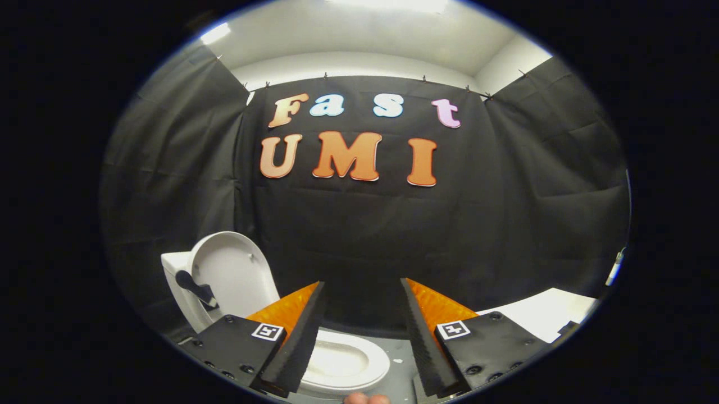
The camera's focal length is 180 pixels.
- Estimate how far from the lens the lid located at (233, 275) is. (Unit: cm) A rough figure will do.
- I'd estimate 41cm.
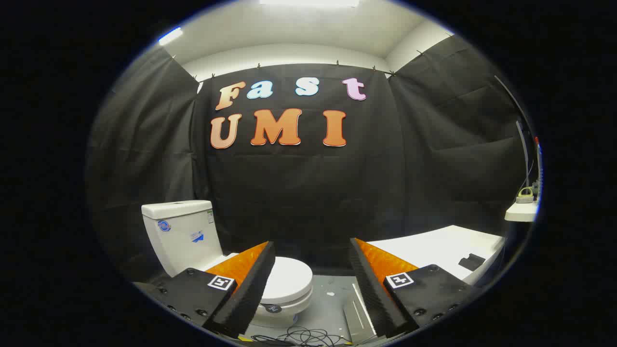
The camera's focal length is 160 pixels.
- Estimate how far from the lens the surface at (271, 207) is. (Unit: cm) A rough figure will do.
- I'd estimate 112cm.
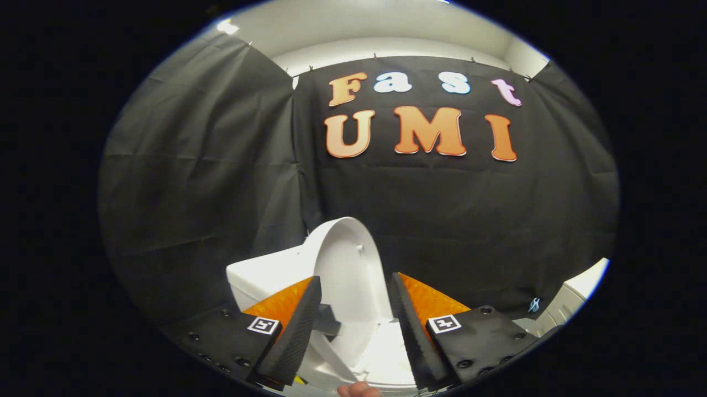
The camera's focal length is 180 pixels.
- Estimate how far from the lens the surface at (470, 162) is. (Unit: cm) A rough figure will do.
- I'd estimate 79cm.
